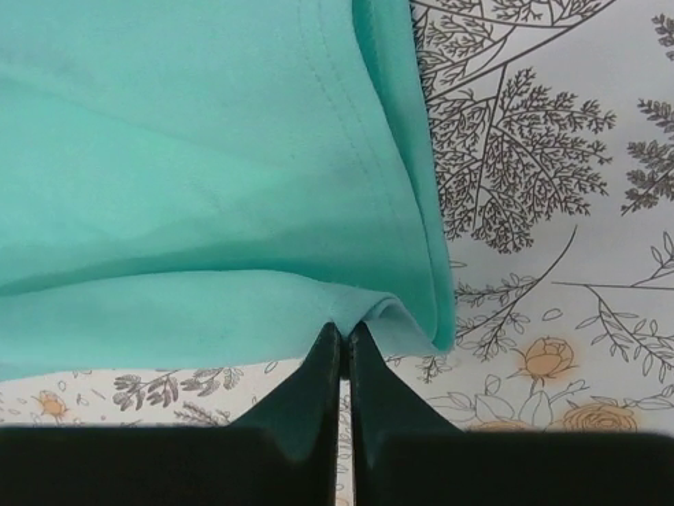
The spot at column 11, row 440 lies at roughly 34 mm from the camera.
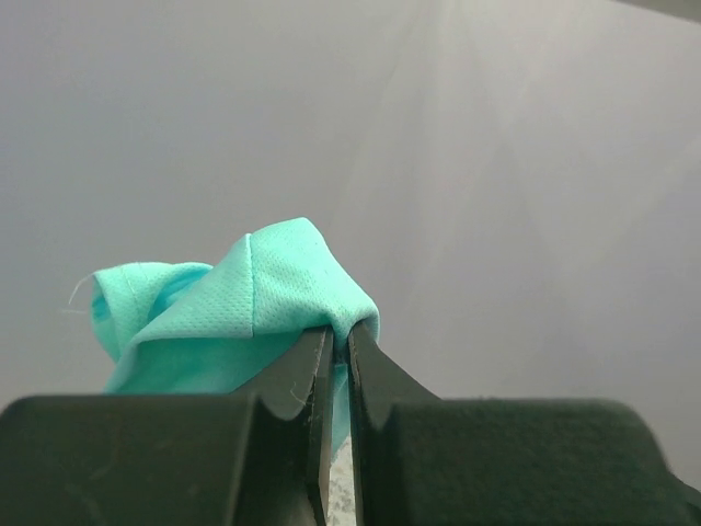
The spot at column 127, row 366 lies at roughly 132 mm from the camera.
